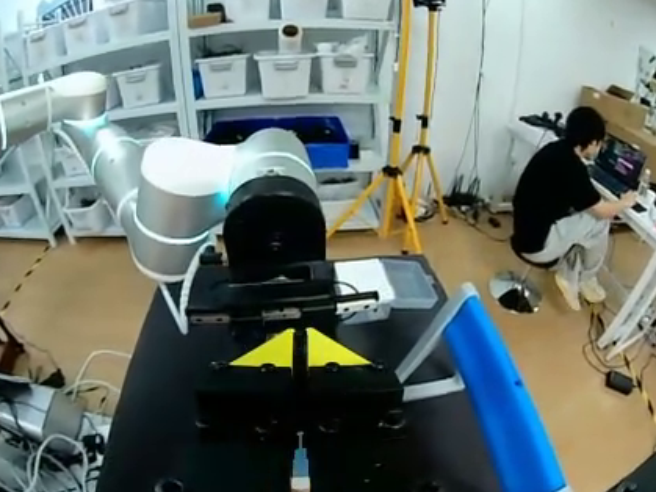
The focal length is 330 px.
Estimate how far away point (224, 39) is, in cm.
191.0
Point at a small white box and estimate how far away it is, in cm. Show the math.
Position in the image: (284, 72)
Edges: (260, 75), (309, 75)
Size in the image = 309 - 260 = 49 px
True size ≈ 24.8 cm
Distance = focal length × true size / size in the image = 330 × 24.8 / 49 = 167.0 cm
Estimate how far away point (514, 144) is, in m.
2.198
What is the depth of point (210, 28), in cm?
148.4
